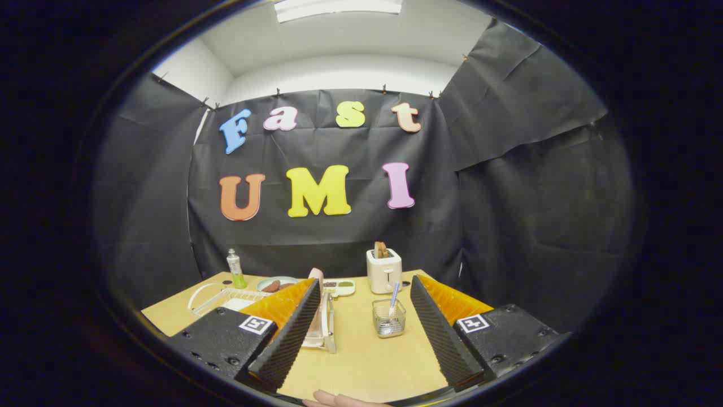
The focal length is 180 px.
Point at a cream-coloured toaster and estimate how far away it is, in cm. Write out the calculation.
Location: (384, 271)
Edges: (367, 272), (402, 269)
Apparent size = √((402 − 367)² + (272 − 269)²) = 35 px
True size ≈ 13.2 cm
Distance = focal length × true size ÷ apparent size = 180 × 13.2 ÷ 35 = 67.9 cm
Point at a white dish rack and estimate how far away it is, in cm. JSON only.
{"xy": [323, 330], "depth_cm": 29.7}
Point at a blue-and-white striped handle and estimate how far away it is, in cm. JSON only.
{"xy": [393, 298], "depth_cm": 43.1}
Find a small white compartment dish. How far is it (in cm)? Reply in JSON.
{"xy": [339, 286], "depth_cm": 71.2}
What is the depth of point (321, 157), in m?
1.00
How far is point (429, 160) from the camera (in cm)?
110.0
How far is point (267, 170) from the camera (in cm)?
93.3
